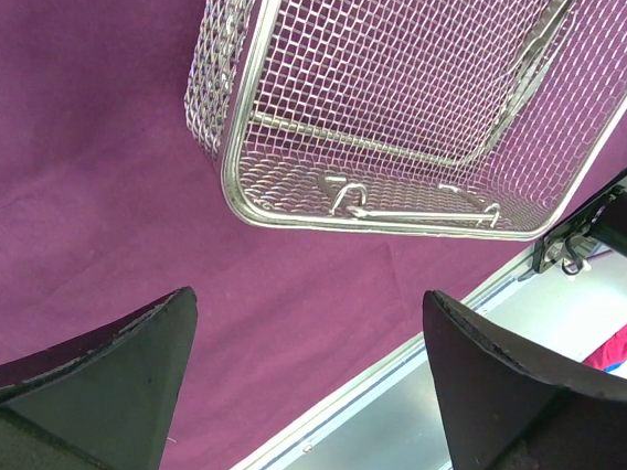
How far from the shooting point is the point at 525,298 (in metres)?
0.523

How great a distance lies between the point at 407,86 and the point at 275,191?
0.375 feet

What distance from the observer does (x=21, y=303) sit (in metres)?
0.203

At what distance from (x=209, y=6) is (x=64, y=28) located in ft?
0.170

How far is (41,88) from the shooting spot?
0.537 feet

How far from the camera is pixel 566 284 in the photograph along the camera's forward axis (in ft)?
1.879

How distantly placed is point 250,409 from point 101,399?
11.03 inches

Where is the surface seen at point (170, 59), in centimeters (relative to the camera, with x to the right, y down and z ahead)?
(-5.8, -7.2, 18.0)

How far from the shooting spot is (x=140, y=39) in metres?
0.171

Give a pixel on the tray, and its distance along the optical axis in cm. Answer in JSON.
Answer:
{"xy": [306, 223], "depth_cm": 17.5}

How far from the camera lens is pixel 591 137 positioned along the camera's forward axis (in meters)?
0.270

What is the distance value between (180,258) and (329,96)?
117mm

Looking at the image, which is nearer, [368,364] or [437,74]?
[437,74]

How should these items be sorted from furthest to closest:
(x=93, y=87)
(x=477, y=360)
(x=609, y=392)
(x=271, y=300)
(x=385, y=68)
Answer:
(x=271, y=300)
(x=385, y=68)
(x=93, y=87)
(x=477, y=360)
(x=609, y=392)

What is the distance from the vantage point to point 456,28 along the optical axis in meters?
0.245

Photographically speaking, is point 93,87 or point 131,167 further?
point 131,167

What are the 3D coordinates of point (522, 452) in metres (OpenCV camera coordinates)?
(0.036, 0.037, 0.072)

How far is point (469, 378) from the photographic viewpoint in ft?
0.327
